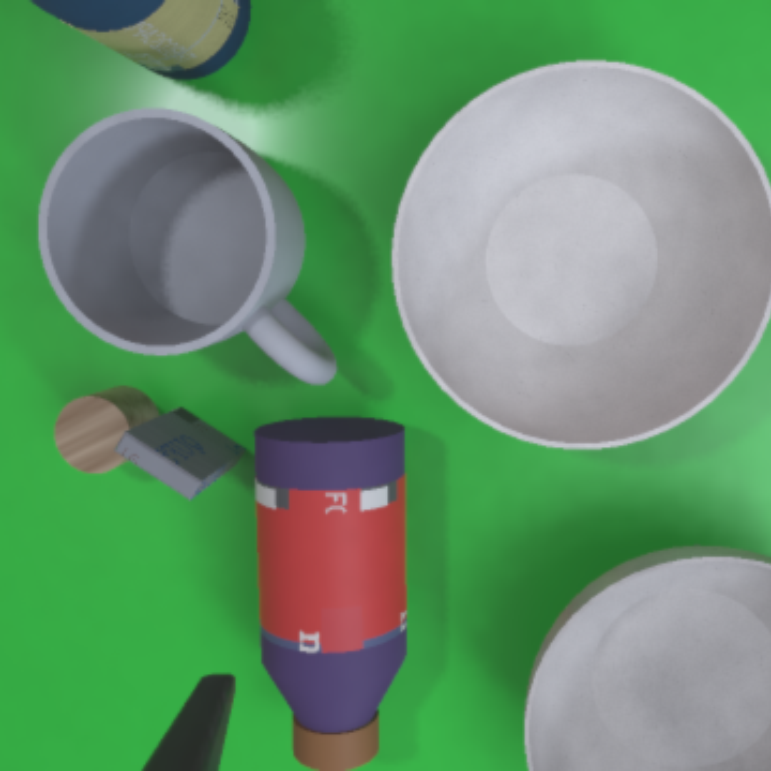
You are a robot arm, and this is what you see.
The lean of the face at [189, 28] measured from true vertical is 0 deg.
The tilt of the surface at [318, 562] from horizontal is 0 deg.
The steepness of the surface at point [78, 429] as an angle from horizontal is 0 deg.
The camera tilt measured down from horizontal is 80 deg.
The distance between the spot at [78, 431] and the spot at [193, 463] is 48 millimetres.
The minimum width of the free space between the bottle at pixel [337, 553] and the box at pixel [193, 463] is 10 millimetres.
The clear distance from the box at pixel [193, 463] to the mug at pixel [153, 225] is 26 millimetres.
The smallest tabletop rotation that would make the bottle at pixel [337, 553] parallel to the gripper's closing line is 90 deg.
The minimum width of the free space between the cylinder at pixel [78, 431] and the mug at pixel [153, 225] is 27 millimetres.
